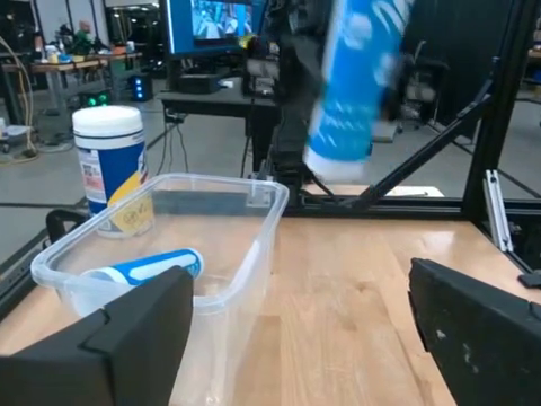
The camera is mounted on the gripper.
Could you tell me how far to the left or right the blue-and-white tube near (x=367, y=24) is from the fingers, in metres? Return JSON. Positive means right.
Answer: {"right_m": 0.057}
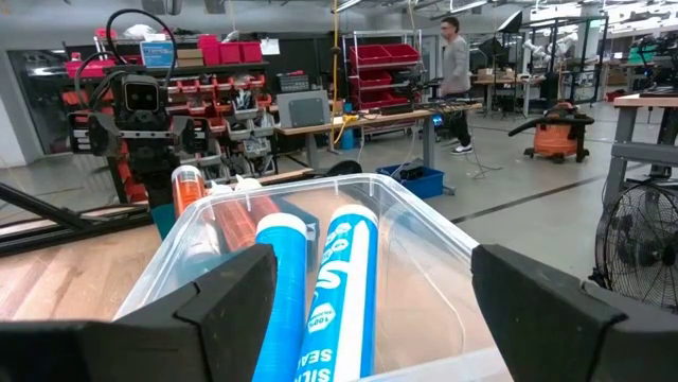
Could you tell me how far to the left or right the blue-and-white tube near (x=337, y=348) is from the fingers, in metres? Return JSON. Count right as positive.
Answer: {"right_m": -0.012}
